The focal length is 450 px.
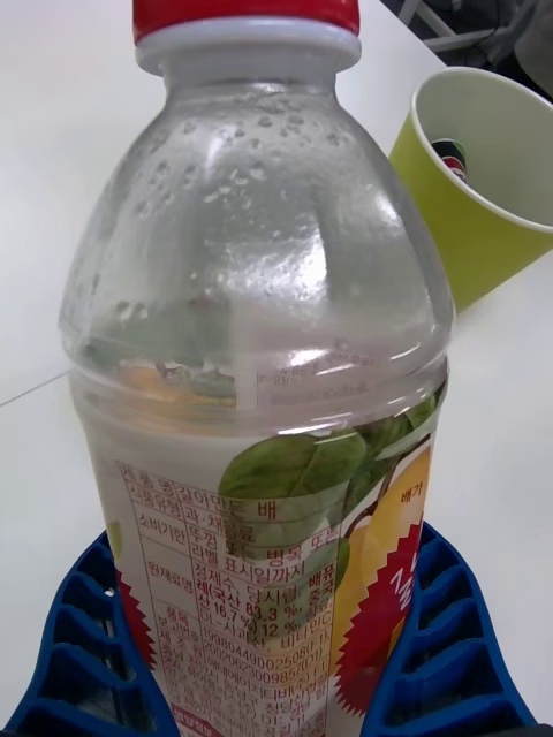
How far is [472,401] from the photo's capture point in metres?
0.553

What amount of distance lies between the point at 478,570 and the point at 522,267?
1.015ft

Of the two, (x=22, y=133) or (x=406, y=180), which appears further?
(x=22, y=133)

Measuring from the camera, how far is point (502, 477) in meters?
0.518

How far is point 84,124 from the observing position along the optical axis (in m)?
0.572

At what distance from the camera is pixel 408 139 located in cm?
39.6

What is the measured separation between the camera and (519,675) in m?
0.431

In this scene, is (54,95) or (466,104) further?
(54,95)

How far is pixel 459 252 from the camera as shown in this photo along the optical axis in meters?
0.415

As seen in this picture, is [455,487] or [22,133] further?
[22,133]

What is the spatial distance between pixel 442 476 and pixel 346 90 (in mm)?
622

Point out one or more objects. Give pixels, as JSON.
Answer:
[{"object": "plastic bottle", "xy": [259, 380]}]

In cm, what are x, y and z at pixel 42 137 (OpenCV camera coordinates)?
(-28.6, -28.7, 55.1)

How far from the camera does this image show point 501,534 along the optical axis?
0.487 meters

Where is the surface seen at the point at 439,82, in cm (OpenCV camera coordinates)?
(16.0, -28.1, 43.6)

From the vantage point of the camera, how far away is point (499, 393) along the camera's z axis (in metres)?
0.569

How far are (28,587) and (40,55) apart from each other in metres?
0.662

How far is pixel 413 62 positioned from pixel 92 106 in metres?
0.581
